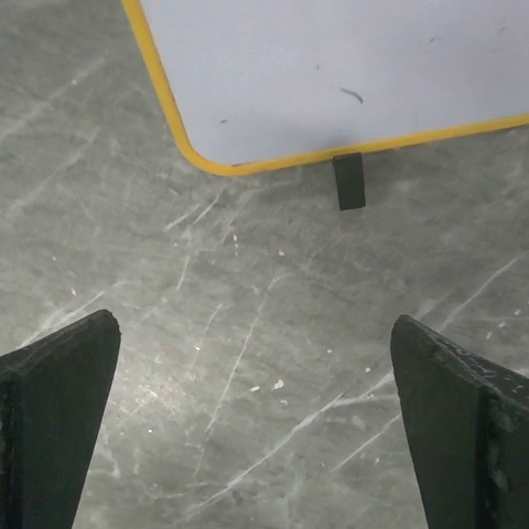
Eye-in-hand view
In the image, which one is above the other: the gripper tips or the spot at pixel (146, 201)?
the spot at pixel (146, 201)
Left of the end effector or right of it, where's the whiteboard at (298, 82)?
right
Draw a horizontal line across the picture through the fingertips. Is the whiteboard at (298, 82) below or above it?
above
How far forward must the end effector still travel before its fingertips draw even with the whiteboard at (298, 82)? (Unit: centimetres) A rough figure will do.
10
